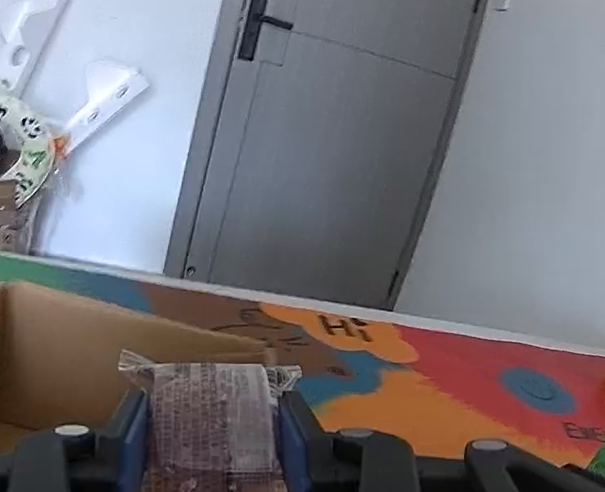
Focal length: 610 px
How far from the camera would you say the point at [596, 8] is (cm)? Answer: 135.9 centimeters
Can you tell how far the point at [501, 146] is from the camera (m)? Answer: 1.743 meters
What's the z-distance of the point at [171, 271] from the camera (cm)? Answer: 205.5 centimeters
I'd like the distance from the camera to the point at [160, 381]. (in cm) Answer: 14.3 centimeters
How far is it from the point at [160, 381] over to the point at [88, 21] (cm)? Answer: 182.7 centimeters
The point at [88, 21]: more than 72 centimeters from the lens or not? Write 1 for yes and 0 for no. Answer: 1
